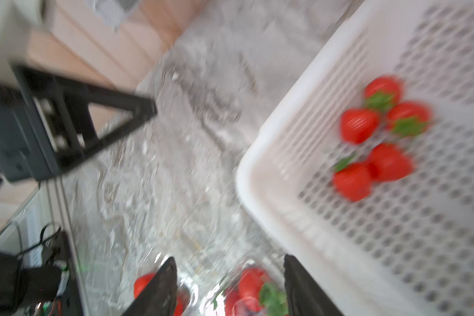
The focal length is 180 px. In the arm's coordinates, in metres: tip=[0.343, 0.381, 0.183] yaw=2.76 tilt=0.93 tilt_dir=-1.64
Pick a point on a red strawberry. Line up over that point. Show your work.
Red strawberry: at (351, 179)
Going straight down, the gripper lands at: (283, 255)
Error right in the picture ≈ 0.087 m
Error up in the picture ≈ 0.074 m
Picture right, in the arm's axes = (cos(yaw), sin(yaw)) = (cos(2.76), sin(2.76)) = (-0.928, 0.372)
Picture up, in the arm's axes = (-sin(yaw), cos(yaw)) = (-0.372, -0.928)
Move = error right · picture right + error up · picture up = 0.087 · (-0.928, 0.372) + 0.074 · (-0.372, -0.928) = (-0.108, -0.036) m
New position = tip + move = (0.343, 0.381) + (-0.108, -0.036) = (0.235, 0.345) m
Length of the move = √((-0.108)² + (-0.036)²) = 0.114 m
Lined up to begin with (within 0.02 m)? 0.114 ≥ 0.02, so no
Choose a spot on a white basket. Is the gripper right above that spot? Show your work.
White basket: at (404, 254)
Going straight down, the gripper lands at: (283, 255)
Error right in the picture ≈ 0.126 m
Error up in the picture ≈ 0.002 m
Picture right, in the arm's axes = (cos(yaw), sin(yaw)) = (cos(2.76), sin(2.76)) = (-0.928, 0.372)
Picture up, in the arm's axes = (-sin(yaw), cos(yaw)) = (-0.372, -0.928)
Move = error right · picture right + error up · picture up = 0.126 · (-0.928, 0.372) + 0.002 · (-0.372, -0.928) = (-0.118, 0.045) m
New position = tip + move = (0.343, 0.381) + (-0.118, 0.045) = (0.225, 0.426) m
Length of the move = √((-0.118)² + 0.045²) = 0.126 m
Lined up (within 0.02 m)? 0.126 ≥ 0.02, so no
